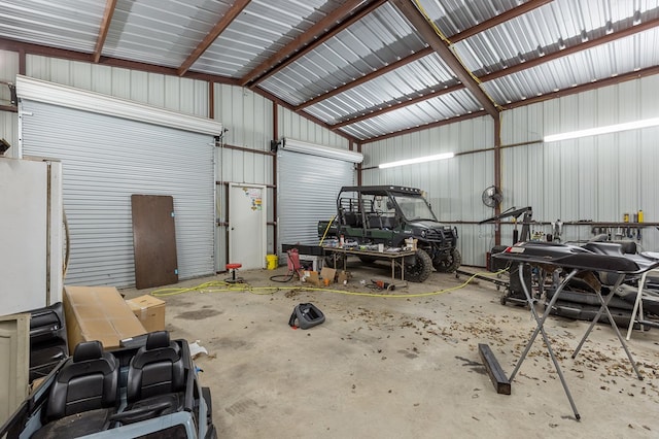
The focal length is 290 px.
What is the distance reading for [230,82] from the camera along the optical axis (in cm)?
695

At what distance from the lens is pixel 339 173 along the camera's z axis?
9203 millimetres

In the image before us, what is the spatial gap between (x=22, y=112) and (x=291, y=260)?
4988 millimetres

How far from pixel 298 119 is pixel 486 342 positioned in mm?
7261

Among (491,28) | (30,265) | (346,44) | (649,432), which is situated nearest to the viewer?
(649,432)

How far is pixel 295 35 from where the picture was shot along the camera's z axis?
5.33m

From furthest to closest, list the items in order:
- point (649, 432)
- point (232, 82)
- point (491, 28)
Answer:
1. point (232, 82)
2. point (491, 28)
3. point (649, 432)

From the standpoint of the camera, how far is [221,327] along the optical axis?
3402mm

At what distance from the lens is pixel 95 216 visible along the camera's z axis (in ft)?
16.8

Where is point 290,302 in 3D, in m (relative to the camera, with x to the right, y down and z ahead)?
(-0.59, 1.28, 4.43)

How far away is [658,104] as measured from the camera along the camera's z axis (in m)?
5.18

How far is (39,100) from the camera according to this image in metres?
4.54

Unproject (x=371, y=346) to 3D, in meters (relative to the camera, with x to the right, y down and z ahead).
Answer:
(0.42, 1.28, 2.89)

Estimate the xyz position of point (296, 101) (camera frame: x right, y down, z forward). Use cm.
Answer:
(-91, -322, 785)

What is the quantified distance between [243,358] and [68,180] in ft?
15.4

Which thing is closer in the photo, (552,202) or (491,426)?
(491,426)

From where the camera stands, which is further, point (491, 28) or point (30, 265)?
point (491, 28)

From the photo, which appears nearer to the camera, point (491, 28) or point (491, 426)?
point (491, 426)

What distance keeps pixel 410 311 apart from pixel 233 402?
8.66ft

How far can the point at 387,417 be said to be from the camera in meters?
1.86

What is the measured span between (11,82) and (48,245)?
4.30 metres

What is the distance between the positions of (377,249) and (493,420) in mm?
4040

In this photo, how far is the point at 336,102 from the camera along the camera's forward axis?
7.63 metres
